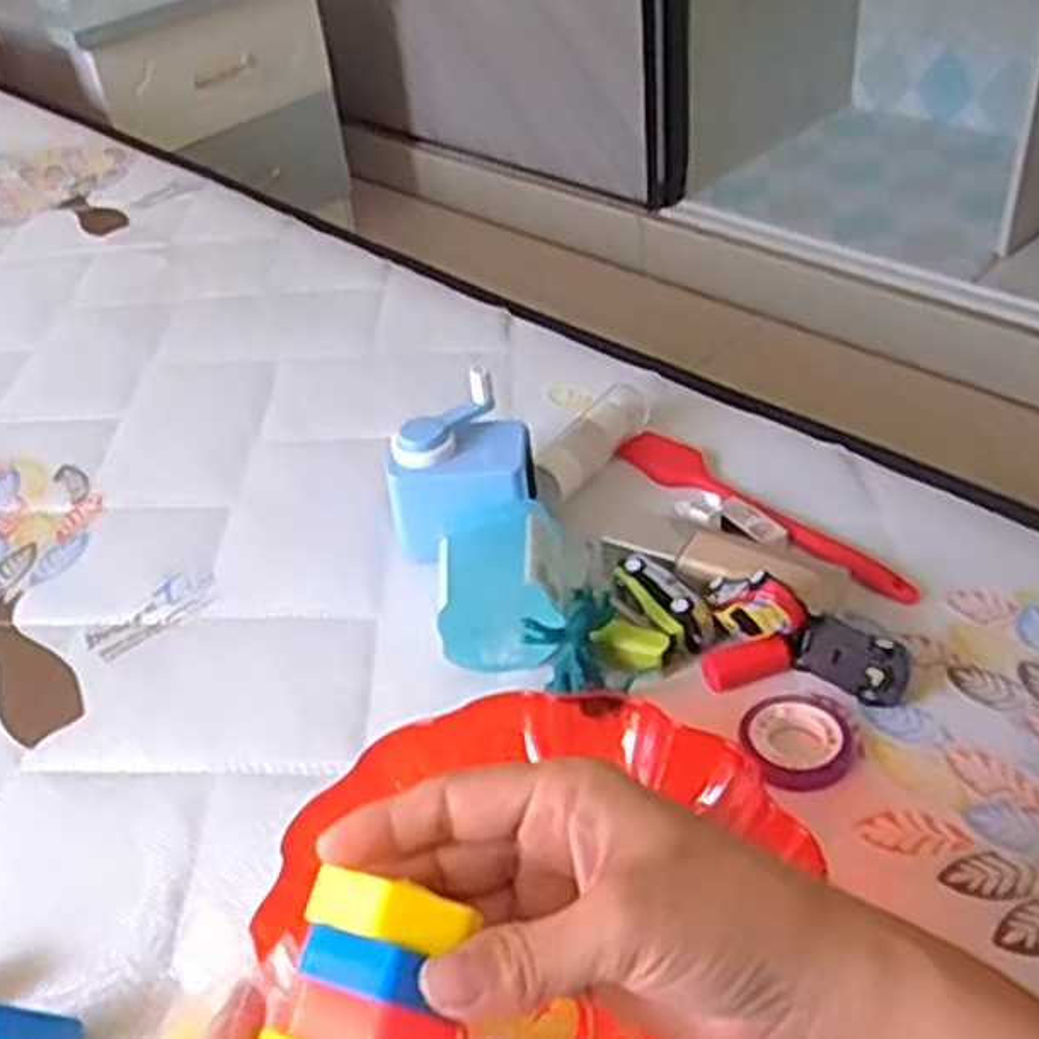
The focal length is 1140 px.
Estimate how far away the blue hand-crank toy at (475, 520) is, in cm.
62.0
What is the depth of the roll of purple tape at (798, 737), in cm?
52.9
